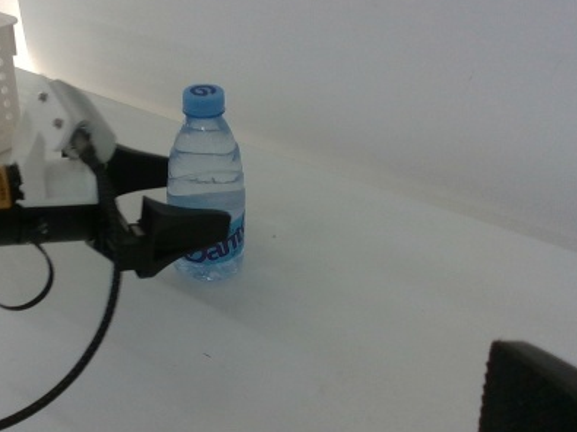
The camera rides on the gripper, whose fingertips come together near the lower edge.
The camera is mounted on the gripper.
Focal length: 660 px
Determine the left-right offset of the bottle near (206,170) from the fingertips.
0.4 centimetres left.
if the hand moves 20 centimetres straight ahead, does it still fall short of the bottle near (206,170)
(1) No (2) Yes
2
